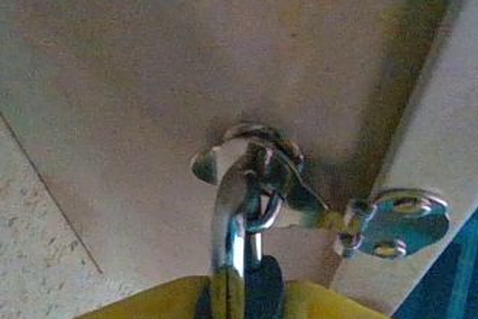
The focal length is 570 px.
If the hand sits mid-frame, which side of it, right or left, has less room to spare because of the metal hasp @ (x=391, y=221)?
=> Right.
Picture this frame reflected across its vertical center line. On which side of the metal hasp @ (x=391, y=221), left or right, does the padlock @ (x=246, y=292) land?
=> Right.
